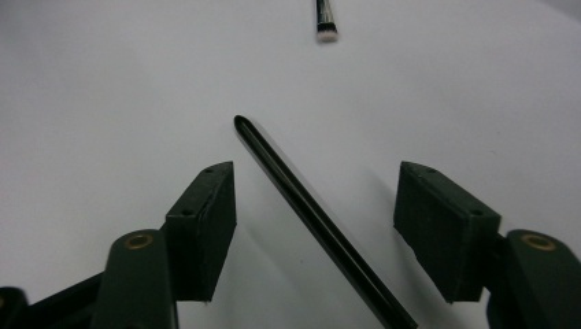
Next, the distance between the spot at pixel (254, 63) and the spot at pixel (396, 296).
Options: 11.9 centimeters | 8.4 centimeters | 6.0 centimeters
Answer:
11.9 centimeters
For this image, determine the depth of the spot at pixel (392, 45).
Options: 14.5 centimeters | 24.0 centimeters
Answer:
14.5 centimeters
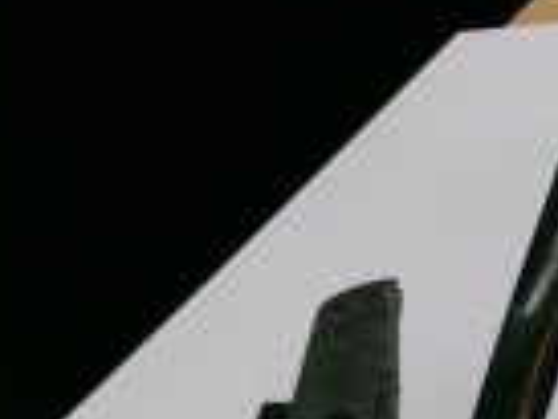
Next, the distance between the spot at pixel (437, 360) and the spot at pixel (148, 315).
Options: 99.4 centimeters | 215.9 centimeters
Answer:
99.4 centimeters
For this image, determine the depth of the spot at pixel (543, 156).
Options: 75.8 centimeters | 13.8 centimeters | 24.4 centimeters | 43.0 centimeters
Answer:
43.0 centimeters
